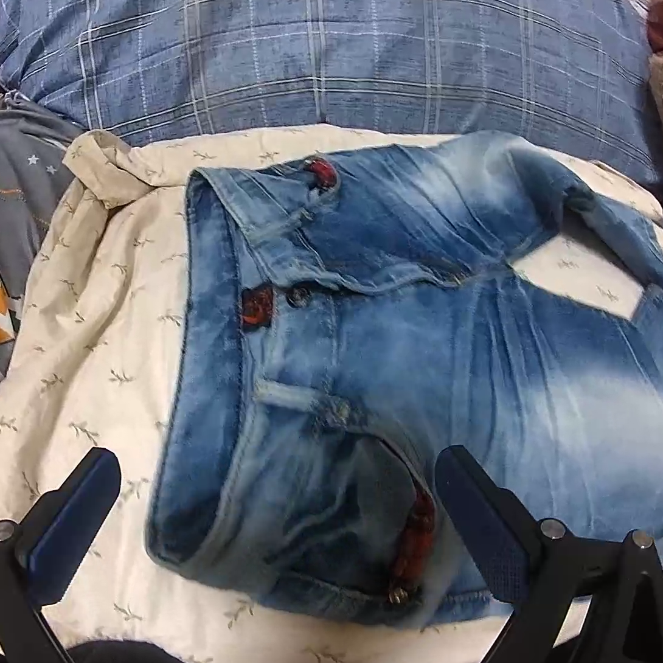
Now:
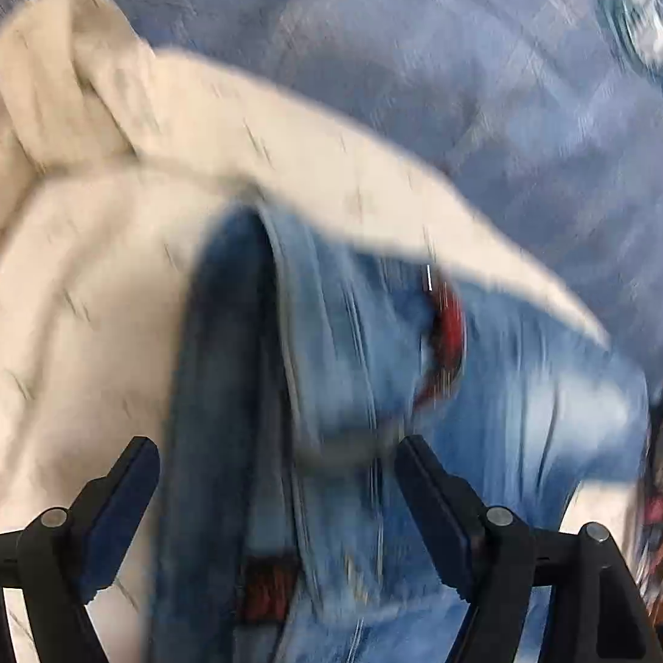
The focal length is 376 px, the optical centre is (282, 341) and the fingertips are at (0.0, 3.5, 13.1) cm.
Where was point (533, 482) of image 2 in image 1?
[465, 218]
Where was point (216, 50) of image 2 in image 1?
[172, 134]
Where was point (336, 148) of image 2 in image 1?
[242, 137]
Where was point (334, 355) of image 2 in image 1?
[250, 199]
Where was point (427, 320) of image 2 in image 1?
[311, 177]
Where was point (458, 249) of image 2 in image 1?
[342, 147]
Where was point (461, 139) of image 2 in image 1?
[315, 98]
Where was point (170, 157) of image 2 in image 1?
[167, 182]
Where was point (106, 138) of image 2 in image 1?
[135, 185]
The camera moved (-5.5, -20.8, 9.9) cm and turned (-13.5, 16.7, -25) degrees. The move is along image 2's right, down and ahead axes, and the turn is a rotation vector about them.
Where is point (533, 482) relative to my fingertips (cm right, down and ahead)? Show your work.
Match in image 1: (465, 218)
Lens distortion: too large to triangulate
Depth ≈ 18.7 cm
Right of the camera ≈ 16.0 cm
Down from the camera ≈ 8.9 cm
Offset = (right, down, depth) - fingertips = (16.0, 8.9, 18.7) - (0.0, 3.5, 13.1) = (16.0, 5.4, 5.6) cm
Between the fingers? no
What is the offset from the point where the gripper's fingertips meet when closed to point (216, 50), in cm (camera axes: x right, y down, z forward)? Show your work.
Match in image 1: (172, 134)
Lens distortion: too large to triangulate
Depth ≈ 19.8 cm
Right of the camera ≈ -4.6 cm
Down from the camera ≈ -20.1 cm
Offset = (right, down, depth) - fingertips = (-4.6, -20.1, 19.8) - (0.0, 3.5, 13.1) = (-4.6, -23.6, 6.7) cm
Between the fingers? no
